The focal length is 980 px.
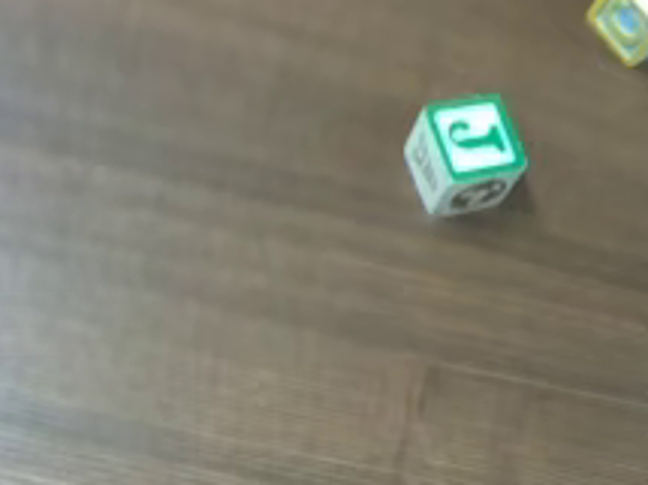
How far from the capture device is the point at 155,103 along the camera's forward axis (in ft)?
1.168

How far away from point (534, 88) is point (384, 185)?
7.7cm

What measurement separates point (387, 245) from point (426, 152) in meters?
0.035

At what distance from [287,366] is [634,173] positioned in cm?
15.7

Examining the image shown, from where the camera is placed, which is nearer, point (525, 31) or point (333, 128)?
point (333, 128)

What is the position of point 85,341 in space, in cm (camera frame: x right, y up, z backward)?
(-7.0, -3.1, -32.0)

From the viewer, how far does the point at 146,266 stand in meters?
0.332

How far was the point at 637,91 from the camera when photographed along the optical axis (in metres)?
0.390

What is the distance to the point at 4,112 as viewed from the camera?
0.347 meters

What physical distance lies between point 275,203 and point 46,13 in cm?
9.9

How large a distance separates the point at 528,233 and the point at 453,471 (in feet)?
0.310

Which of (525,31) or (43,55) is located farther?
(525,31)

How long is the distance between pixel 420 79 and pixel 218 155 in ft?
0.268

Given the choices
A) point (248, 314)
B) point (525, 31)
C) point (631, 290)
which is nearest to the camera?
point (248, 314)

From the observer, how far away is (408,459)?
318 millimetres

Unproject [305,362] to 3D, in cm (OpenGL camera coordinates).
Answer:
(-0.5, -3.9, -32.6)

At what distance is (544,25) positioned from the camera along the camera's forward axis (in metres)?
0.396

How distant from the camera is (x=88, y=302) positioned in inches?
12.81

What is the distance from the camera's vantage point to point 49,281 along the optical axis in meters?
0.326

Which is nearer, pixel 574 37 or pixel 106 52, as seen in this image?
pixel 106 52

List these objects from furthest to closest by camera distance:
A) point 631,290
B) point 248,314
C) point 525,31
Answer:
point 525,31
point 631,290
point 248,314

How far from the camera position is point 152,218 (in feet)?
1.113

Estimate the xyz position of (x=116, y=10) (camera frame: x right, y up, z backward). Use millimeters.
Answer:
(-68, 79, -368)
